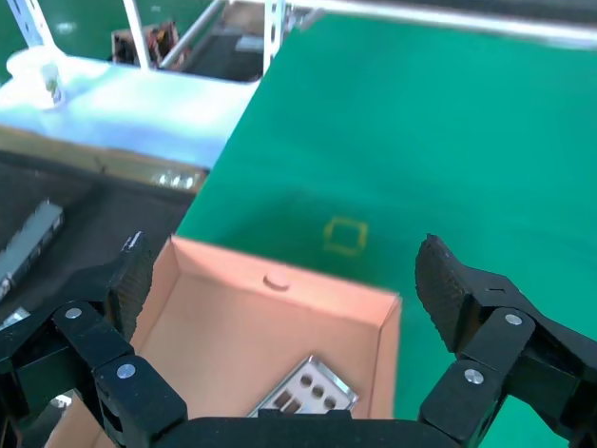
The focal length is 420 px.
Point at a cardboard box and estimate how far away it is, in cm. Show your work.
Location: (240, 333)
Edges: (254, 408), (290, 267)
Apparent size = √((290 − 254)² + (408 − 267)²) = 146 px
Physical size ≈ 9.9 cm
Depth = focal length × physical size ÷ apparent size = 420 × 9.9 ÷ 146 = 28.5 cm
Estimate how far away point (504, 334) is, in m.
0.101
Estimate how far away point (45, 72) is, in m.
0.620
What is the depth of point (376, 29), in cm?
59.0
